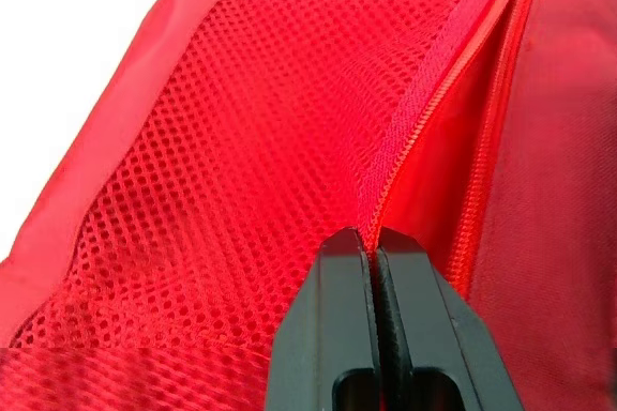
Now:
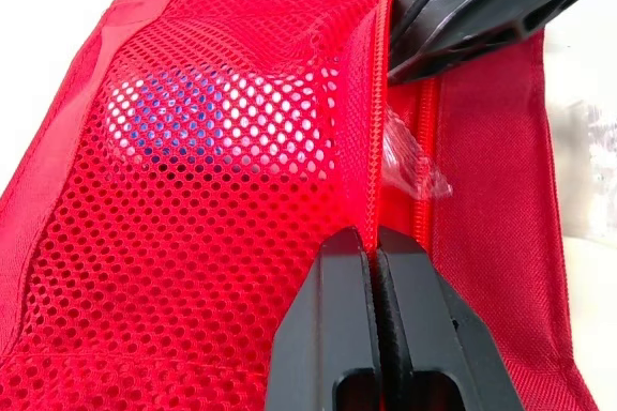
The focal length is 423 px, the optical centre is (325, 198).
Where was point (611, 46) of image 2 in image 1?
out of view
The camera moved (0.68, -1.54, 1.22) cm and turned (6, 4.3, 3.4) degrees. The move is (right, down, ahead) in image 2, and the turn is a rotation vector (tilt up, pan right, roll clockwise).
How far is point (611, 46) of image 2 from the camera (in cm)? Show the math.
In image 1: out of view, so can't triangulate
Estimated depth ≈ 16.4 cm
